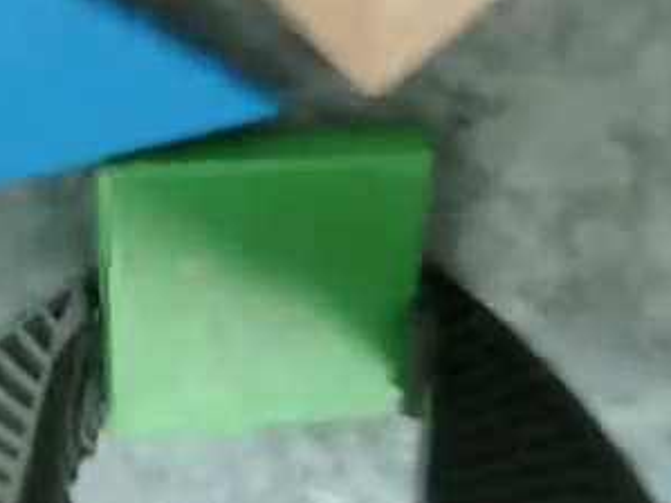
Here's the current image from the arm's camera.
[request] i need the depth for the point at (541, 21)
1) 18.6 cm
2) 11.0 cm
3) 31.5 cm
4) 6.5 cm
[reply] 2
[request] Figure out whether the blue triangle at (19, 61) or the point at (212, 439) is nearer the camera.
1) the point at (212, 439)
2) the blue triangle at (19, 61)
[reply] 2
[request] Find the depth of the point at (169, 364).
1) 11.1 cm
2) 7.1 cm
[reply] 1
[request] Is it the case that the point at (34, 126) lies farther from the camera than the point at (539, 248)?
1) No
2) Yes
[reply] 1
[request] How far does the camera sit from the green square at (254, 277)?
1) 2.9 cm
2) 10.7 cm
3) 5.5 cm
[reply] 2
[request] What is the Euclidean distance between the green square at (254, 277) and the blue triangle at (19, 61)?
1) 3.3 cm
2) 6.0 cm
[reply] 1
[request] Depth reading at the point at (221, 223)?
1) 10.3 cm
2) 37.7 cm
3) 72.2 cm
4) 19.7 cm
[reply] 1
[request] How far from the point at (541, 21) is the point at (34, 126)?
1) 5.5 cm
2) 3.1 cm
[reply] 1
